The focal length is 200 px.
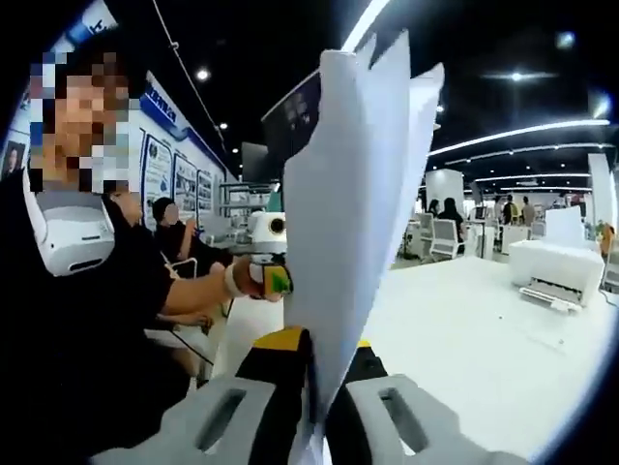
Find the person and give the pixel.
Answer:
(87, 320)

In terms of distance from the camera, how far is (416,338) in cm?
31.8

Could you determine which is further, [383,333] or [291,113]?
[291,113]

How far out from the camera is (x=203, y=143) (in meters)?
3.345

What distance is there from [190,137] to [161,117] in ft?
3.669

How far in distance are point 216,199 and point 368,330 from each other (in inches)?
196.02

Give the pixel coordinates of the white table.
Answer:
[474,339]

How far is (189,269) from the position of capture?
158.6 cm

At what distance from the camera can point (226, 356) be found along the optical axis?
0.283 metres

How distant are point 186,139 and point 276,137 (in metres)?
2.460

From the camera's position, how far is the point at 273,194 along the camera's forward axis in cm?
163.4

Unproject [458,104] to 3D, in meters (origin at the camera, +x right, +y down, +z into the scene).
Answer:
(2.397, -2.117, 2.119)

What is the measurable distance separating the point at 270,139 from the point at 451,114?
342.2cm

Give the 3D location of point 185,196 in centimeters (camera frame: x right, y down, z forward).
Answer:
(-191.9, -60.4, 268.7)

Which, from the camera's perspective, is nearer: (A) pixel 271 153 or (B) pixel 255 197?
(A) pixel 271 153

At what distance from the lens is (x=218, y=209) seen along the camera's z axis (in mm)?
4717

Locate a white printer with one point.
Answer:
[561, 269]

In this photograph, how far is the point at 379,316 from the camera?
0.426 meters

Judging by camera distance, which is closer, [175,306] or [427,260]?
[175,306]

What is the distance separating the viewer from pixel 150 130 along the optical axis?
57.75 inches
